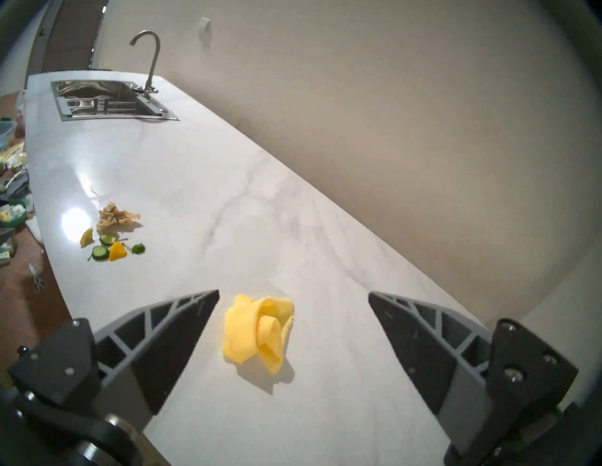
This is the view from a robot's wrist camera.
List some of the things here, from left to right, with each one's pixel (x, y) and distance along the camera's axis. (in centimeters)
yellow vegetable piece: [86, 239], 33.4 cm
green cucumber slice: [99, 252], 32.7 cm
metal dish rack: [101, 104], 72.9 cm
green cucumber slice: [108, 239], 35.4 cm
crumpled brown food scrap: [110, 215], 37.5 cm
yellow vegetable piece: [117, 250], 34.6 cm
metal faucet: [148, 89], 87.9 cm
yellow cloth: [262, 326], 31.9 cm

